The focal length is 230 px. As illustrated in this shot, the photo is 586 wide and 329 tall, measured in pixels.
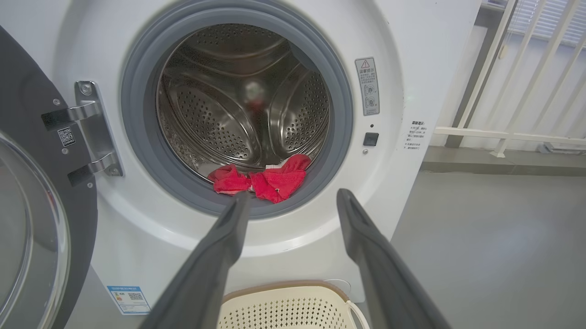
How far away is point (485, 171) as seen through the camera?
4.239 feet

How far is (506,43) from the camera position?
1.14 m

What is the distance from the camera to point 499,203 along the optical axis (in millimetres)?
994

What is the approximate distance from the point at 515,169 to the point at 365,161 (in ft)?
5.03

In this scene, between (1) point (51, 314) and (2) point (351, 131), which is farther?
(2) point (351, 131)

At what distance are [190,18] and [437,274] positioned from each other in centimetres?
86.3

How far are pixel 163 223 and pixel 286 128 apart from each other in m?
0.43

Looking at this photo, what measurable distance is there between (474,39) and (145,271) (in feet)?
5.46

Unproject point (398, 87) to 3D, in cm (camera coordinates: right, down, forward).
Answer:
(14.8, -10.1, 31.0)

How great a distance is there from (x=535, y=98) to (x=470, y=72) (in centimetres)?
51.0

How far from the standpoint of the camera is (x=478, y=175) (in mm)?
1215

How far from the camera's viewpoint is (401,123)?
329 mm

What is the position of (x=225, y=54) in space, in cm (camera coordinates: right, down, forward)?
(-16.7, -26.6, 55.6)

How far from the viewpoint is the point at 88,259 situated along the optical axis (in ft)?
0.93

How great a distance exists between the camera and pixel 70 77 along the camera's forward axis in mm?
256

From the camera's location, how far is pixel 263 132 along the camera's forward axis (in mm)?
705

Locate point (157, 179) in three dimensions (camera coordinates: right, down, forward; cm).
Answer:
(-20.8, 3.1, 34.0)

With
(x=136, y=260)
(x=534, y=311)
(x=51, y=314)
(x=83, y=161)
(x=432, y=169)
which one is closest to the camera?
(x=51, y=314)

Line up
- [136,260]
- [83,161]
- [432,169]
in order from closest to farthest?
[83,161] < [136,260] < [432,169]

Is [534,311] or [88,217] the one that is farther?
[534,311]

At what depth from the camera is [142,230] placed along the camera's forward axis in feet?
1.18

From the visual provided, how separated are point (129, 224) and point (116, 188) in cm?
6.2

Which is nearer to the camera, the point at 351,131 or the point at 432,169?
the point at 351,131
